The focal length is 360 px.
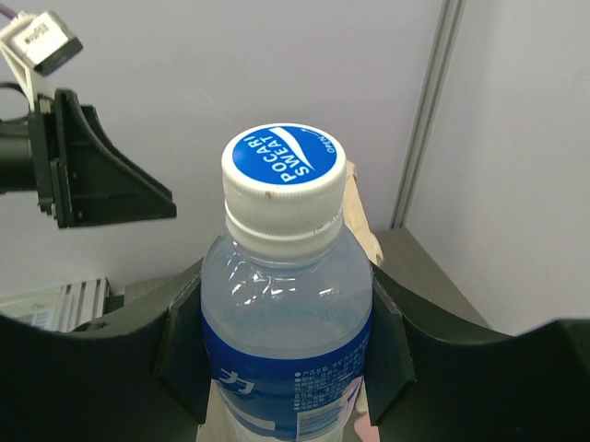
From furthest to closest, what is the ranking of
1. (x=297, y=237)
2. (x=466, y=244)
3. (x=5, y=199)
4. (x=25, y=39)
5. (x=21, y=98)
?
(x=466, y=244) > (x=5, y=199) > (x=21, y=98) > (x=25, y=39) > (x=297, y=237)

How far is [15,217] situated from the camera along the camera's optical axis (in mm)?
654

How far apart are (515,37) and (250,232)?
0.657 m

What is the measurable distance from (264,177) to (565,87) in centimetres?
59.7

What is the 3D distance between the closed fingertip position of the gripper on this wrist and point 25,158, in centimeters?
24.8

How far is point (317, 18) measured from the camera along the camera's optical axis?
0.607m

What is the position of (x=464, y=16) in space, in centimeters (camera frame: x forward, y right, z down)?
(64.3, 30.2, -36.9)

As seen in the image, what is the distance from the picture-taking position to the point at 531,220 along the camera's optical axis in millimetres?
587

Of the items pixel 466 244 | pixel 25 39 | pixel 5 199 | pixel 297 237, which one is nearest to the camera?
pixel 297 237

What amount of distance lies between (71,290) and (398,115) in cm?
79.5

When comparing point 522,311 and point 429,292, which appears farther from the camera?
point 429,292

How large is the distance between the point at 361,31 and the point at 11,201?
0.693 metres

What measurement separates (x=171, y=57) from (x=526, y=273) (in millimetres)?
695

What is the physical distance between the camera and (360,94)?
71.5 centimetres

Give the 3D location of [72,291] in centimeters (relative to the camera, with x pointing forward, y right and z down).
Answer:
(76.4, -47.8, 15.1)

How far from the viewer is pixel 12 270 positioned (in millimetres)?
717

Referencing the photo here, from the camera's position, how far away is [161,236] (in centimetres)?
77.5

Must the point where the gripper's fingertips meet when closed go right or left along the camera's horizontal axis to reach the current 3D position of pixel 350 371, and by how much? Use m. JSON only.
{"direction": "right", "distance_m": 0.019}

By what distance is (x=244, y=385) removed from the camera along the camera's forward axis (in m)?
0.100

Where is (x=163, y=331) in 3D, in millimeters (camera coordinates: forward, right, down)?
(79, -29, 24)

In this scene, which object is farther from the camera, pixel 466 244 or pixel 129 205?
pixel 466 244

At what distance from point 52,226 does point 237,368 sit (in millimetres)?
746

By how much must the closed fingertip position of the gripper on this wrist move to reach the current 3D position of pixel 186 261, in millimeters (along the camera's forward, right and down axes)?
(688, -252, 78)

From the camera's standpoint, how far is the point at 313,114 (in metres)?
0.711

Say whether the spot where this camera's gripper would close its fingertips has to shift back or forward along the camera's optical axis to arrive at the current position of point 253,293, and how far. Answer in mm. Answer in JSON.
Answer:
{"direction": "back", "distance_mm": 57}

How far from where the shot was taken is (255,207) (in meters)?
0.077

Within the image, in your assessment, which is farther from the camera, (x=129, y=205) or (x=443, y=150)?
(x=443, y=150)
